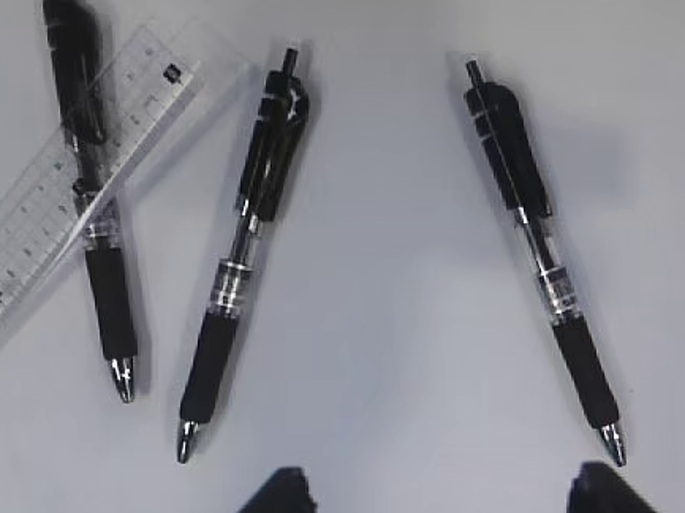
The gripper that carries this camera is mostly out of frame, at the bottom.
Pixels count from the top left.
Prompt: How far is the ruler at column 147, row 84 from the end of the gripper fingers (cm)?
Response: 19.7 cm from the fingertips.

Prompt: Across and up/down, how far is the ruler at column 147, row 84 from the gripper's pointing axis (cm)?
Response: Move 9.1 cm to the left and 3.9 cm up.

